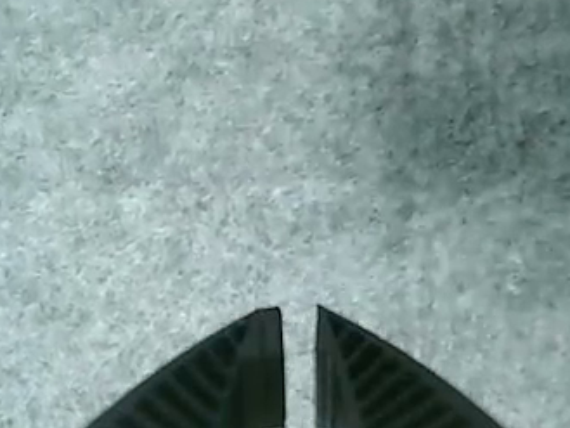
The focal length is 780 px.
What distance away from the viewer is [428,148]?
0.494 ft

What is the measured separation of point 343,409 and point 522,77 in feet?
0.240

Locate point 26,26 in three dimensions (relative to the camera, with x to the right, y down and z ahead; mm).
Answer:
(-53, -38, 164)

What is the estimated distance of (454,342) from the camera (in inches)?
6.20

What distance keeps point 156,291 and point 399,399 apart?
77mm

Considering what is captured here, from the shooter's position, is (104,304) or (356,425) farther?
(104,304)

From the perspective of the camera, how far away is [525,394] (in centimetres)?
15.6

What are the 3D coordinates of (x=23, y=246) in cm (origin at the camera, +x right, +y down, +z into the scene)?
(-5.7, 0.7, 17.5)

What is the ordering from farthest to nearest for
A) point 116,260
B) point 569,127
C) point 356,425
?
point 116,260, point 569,127, point 356,425

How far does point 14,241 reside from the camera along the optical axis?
175mm

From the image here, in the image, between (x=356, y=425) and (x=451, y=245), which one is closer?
(x=356, y=425)

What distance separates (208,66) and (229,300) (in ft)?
0.160

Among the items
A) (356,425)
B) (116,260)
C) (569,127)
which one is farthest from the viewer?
(116,260)

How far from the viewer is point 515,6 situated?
0.464 feet

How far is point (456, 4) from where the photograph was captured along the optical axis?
144mm

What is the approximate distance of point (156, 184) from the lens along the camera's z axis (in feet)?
0.541

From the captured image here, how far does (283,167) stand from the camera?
0.158 metres

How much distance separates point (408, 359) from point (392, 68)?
0.060 m

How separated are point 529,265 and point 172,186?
7.4 centimetres

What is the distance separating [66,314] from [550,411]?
105 mm

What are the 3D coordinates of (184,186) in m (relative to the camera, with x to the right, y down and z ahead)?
(-0.021, -0.006, 0.164)

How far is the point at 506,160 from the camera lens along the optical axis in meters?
0.148

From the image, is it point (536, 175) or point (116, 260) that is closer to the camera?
point (536, 175)
